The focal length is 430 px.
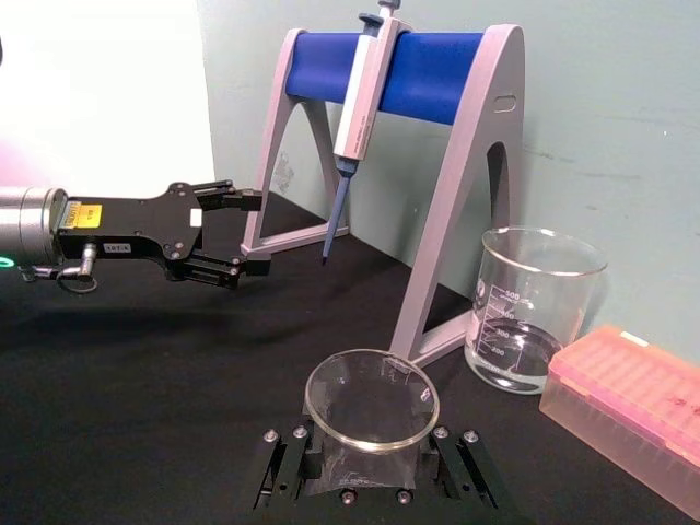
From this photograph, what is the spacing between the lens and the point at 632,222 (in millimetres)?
342

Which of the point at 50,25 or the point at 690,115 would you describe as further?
the point at 50,25

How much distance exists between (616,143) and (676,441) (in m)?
0.218

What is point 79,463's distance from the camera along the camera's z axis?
278mm

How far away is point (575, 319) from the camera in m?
0.333

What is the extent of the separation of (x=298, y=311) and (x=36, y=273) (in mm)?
230

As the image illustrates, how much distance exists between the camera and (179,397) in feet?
1.100

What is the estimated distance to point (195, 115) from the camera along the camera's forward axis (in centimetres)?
99.8

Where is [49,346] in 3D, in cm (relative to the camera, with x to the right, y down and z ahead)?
(-26.7, 7.5, 38.3)

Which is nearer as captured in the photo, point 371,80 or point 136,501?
point 136,501

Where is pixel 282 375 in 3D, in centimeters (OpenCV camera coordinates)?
(-5.4, 9.5, 36.4)

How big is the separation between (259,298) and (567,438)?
0.318 metres

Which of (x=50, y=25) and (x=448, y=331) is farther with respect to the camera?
(x=50, y=25)

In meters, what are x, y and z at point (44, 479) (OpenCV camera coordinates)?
(-0.189, 0.136, 0.267)

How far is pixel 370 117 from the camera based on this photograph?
1.246ft

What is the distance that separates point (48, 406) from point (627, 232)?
472 millimetres

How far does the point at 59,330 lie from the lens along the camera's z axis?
1.322ft

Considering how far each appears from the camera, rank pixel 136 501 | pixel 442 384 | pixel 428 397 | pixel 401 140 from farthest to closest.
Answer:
1. pixel 401 140
2. pixel 442 384
3. pixel 136 501
4. pixel 428 397

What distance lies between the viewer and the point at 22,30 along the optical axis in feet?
2.524

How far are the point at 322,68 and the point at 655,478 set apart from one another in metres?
0.450

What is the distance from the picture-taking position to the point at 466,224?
481mm

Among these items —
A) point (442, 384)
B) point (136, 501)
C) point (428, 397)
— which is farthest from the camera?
point (442, 384)

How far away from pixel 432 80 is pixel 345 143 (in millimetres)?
90
